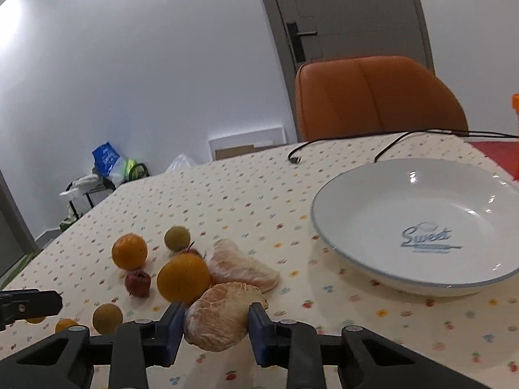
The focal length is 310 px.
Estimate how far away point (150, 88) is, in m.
1.700
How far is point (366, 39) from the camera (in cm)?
124.6
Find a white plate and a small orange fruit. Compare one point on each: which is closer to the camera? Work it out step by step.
White plate: at (429, 225), depth ~ 23.0 cm
Small orange fruit: at (128, 250), depth ~ 30.3 cm
Comparison: 23.0 < 30.3
Answer: white plate
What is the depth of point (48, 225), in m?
2.541
